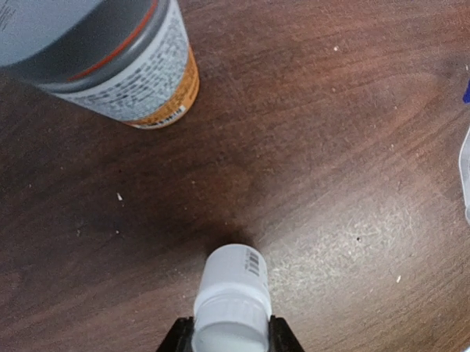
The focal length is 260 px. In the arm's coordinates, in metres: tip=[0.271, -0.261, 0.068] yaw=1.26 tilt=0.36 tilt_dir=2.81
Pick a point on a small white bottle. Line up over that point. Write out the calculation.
Small white bottle: pixel (233, 308)
Spot straight below the gripper: (230, 331)
Offset right in the picture: about 0.000 m
Offset up in the picture: about 0.015 m
Picture right, in the arm's axes = (cos(yaw), sin(yaw)) = (cos(1.26), sin(1.26)) = (0.306, 0.952)
Picture up, in the arm's axes = (-sin(yaw), cos(yaw)) = (-0.952, 0.306)
Move = offset right * picture right + offset up * picture up = 0.000 * (0.306, 0.952) + 0.015 * (-0.952, 0.306) = (-0.014, 0.005) m
Goal = tip + move = (0.271, -0.261) + (-0.014, 0.005) = (0.257, -0.256) m
Distance to move = sqrt((-0.014)^2 + 0.005^2) = 0.015 m
Lined up to begin with (within 0.02 m)? 0.015 < 0.02, so yes
